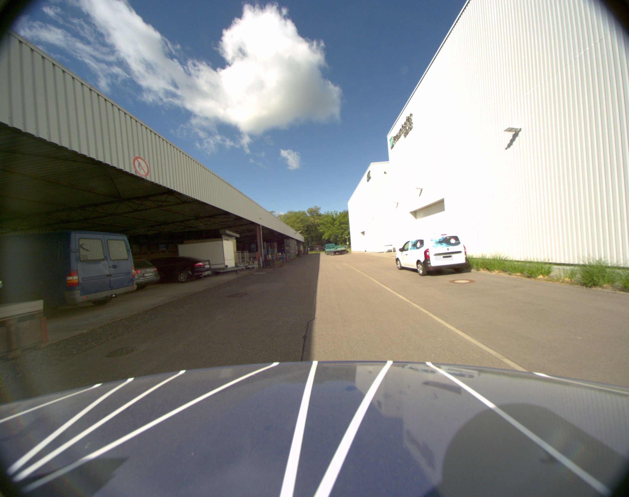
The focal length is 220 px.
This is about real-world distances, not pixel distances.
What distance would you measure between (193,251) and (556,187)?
18.4 metres

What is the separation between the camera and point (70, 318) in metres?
6.33

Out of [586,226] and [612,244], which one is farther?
[586,226]

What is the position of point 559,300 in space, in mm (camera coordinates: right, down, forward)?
(5887, 1196, 5328)

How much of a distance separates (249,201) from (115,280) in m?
11.0

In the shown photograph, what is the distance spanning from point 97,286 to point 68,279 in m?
0.73

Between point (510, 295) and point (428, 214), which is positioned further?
point (428, 214)

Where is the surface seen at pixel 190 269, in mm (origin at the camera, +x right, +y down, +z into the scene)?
(-6973, 1037, 12305)

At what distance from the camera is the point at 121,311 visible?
686cm

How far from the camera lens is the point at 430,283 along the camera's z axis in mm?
8851

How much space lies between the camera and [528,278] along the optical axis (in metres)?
7.06

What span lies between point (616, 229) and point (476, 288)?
4.42m

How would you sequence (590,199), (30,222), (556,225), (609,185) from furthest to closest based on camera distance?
(30,222), (556,225), (590,199), (609,185)

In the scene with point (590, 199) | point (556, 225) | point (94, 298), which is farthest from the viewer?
point (556, 225)

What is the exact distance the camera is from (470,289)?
23.3 feet

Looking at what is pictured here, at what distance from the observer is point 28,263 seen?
5488 millimetres

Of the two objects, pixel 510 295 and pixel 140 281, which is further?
pixel 140 281

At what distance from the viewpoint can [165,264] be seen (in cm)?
1196

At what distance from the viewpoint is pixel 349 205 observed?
65.3 metres

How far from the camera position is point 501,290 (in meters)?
6.67

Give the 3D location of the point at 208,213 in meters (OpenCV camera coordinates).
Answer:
(-9.38, -3.25, 19.32)

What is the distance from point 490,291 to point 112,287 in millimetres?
11329

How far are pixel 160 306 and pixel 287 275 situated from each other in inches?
294
